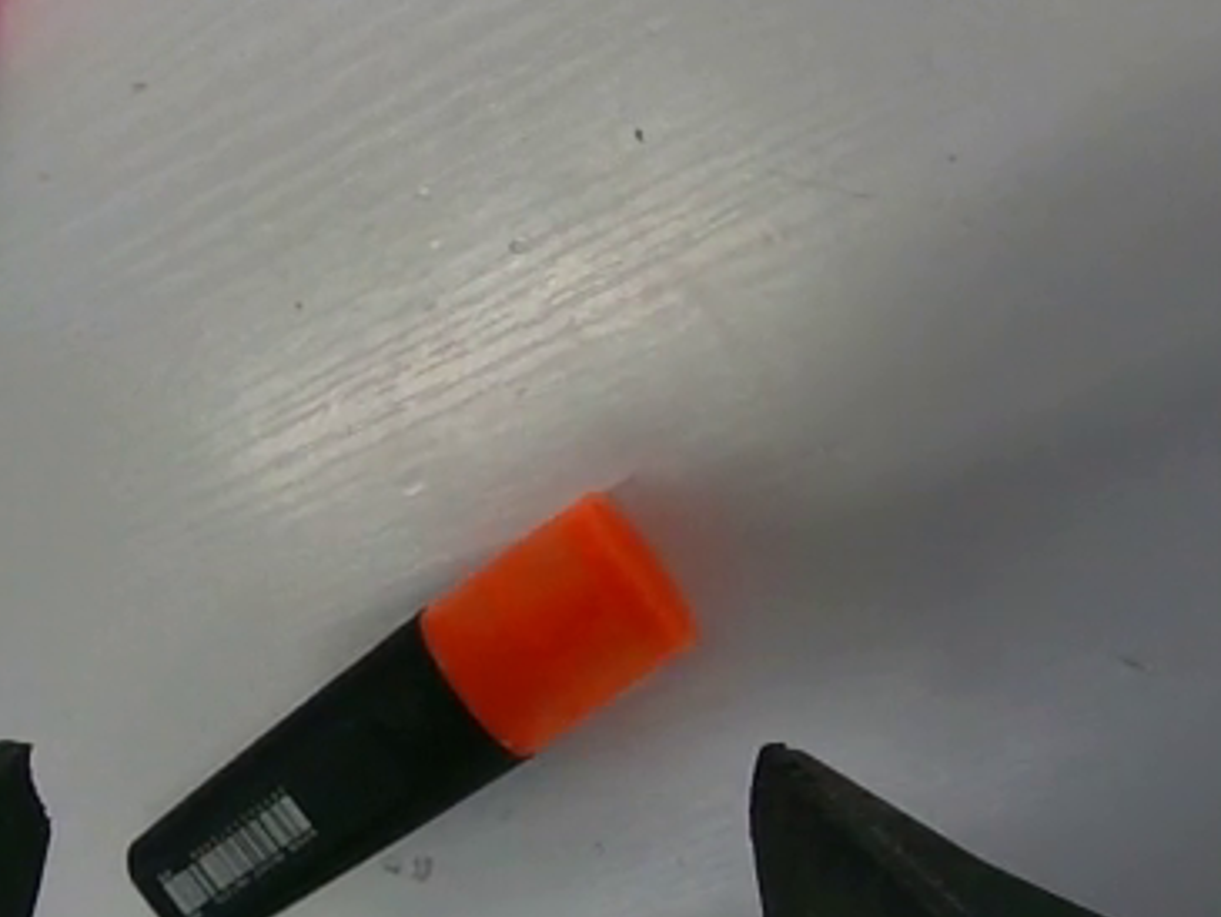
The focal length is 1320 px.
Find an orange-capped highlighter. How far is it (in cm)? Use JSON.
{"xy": [573, 610], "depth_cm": 18.3}
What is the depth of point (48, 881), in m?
0.242
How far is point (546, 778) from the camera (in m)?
0.208
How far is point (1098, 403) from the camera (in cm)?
17.1
